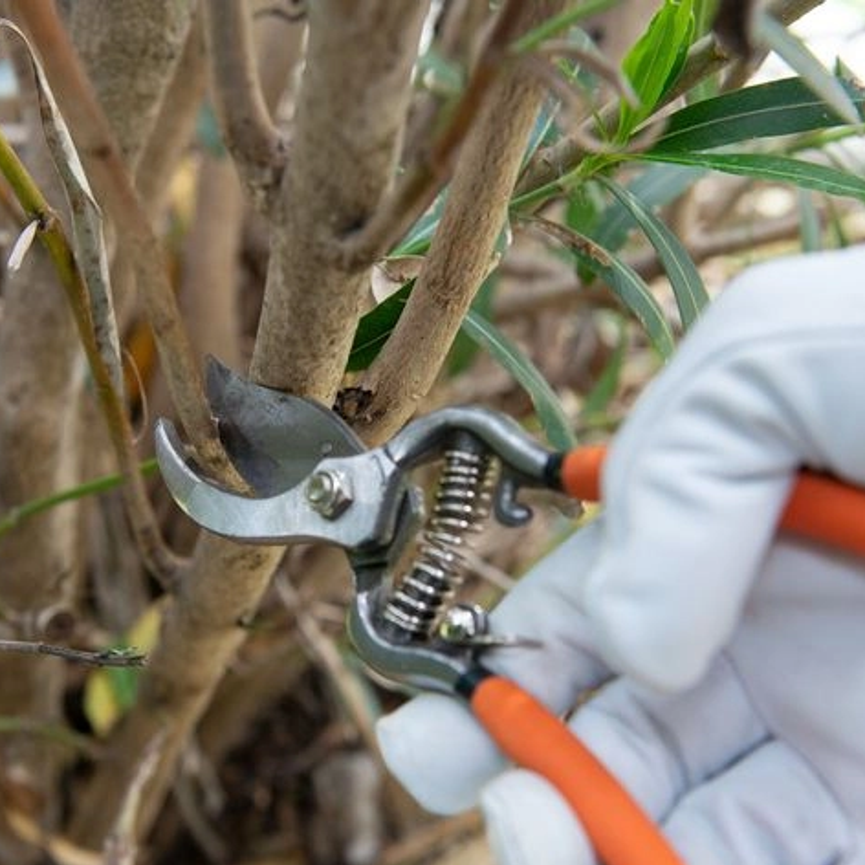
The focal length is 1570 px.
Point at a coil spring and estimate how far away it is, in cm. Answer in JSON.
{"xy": [444, 539], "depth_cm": 32.2}
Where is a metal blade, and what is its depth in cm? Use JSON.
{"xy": [273, 431], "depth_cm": 35.0}
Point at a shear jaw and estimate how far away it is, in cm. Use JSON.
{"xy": [299, 508], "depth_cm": 33.7}
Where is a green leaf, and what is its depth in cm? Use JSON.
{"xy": [783, 173], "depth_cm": 37.4}
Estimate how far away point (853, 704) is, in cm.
30.5
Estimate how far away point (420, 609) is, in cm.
32.5
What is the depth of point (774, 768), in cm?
32.3
